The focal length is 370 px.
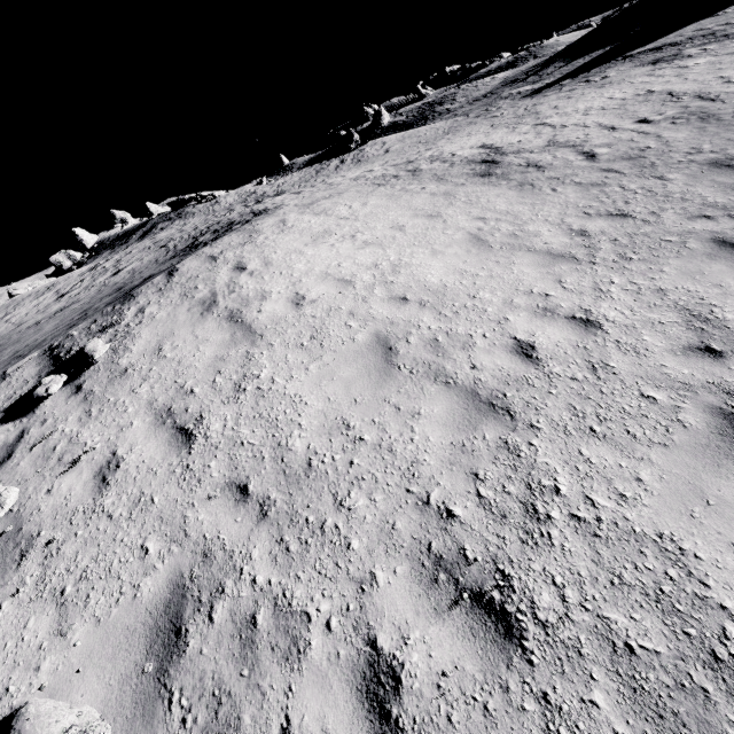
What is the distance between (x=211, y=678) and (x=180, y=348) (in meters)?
5.11

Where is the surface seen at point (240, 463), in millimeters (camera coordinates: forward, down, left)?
(4562, 1205, 1575)

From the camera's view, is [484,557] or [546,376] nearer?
[484,557]

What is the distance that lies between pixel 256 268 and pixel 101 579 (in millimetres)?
6550

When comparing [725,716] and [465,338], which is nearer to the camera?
[725,716]

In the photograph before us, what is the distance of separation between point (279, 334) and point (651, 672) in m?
5.92

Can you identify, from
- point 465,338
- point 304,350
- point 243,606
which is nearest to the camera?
point 243,606

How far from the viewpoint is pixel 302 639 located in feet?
10.3

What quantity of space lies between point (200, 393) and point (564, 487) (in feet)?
16.5

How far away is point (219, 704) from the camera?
295 centimetres

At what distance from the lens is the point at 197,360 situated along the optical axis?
6301 millimetres

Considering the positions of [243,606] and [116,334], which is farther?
[116,334]

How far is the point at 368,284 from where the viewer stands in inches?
283

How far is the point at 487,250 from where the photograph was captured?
25.0ft

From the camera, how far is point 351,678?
2898 mm

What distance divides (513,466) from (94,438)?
5746 mm

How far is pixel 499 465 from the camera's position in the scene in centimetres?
393

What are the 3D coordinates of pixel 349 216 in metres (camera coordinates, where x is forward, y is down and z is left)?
(11.49, -4.72, 0.56)

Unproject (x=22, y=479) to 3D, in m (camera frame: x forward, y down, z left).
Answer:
(5.07, 1.56, 4.76)

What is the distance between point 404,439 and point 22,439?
5.92m

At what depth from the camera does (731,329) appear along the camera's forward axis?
4.65 m

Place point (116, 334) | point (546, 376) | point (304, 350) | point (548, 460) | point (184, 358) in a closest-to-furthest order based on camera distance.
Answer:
point (548, 460) → point (546, 376) → point (304, 350) → point (184, 358) → point (116, 334)

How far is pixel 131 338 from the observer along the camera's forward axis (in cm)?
724
